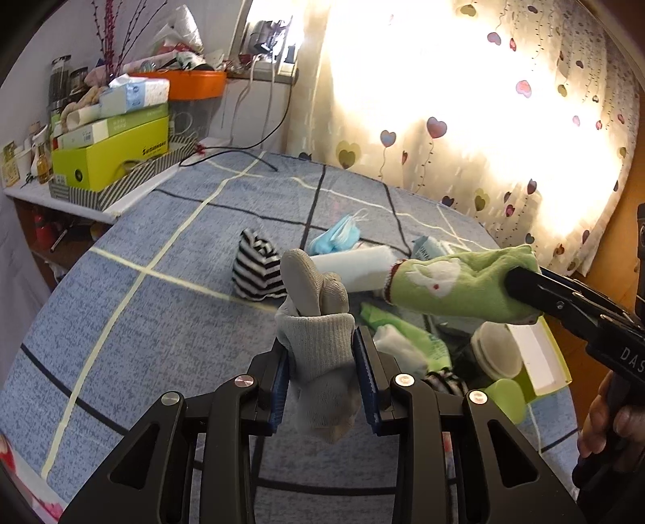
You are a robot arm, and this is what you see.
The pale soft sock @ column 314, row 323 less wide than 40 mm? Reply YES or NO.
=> YES
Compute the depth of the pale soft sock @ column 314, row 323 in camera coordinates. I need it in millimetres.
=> 95
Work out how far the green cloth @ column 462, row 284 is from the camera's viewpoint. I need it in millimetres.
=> 137
